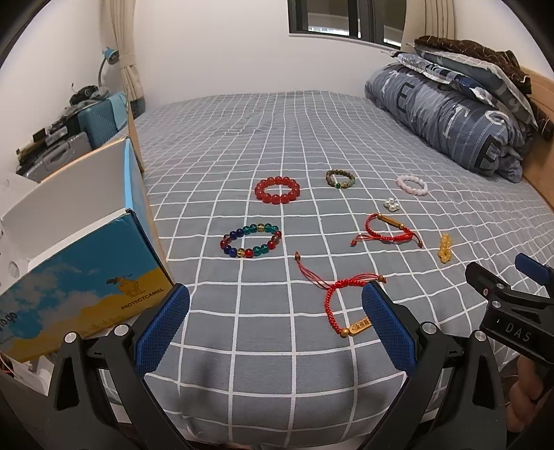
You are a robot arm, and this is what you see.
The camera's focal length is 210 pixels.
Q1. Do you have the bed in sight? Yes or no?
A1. Yes.

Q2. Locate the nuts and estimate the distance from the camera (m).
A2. Nuts not visible.

